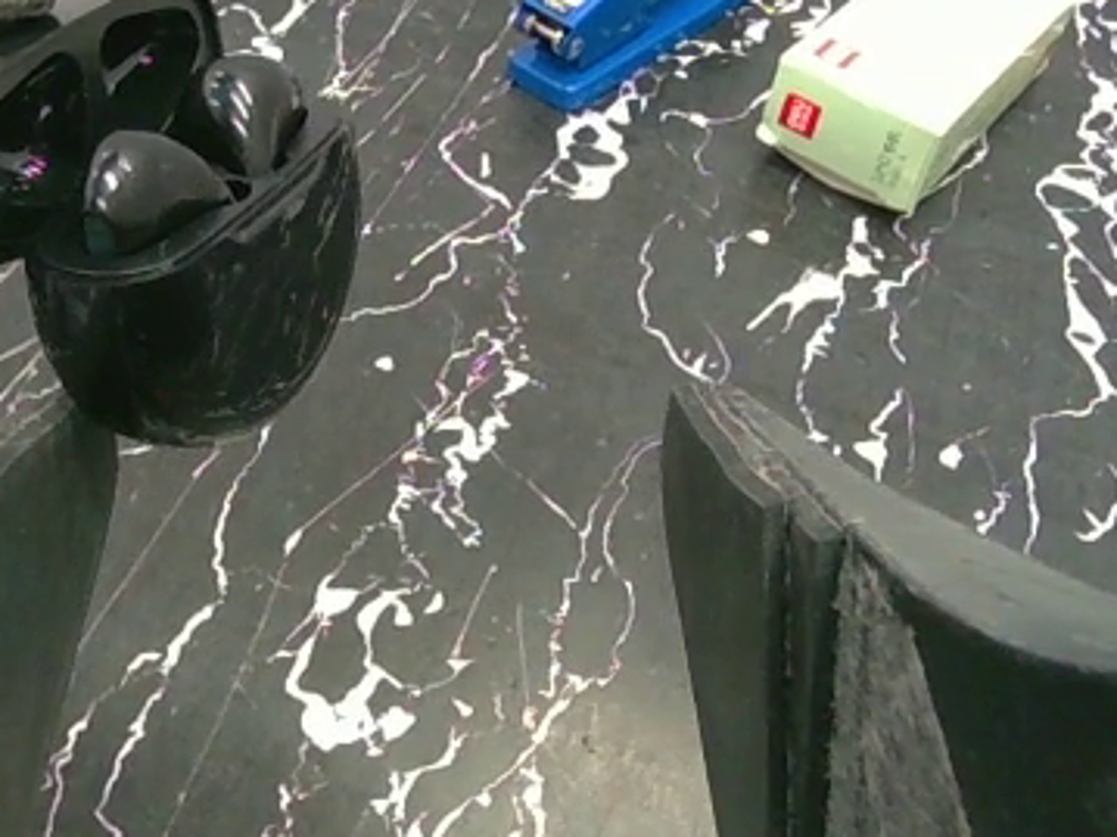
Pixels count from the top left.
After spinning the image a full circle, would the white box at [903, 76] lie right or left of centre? right
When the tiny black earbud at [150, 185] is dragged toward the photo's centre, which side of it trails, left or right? left
